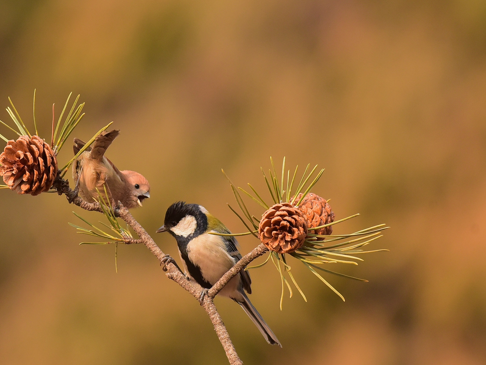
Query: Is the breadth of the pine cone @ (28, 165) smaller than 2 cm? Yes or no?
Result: no
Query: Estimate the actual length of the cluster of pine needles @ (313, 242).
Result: around 13.9 cm
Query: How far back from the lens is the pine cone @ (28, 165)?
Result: around 39.0 cm
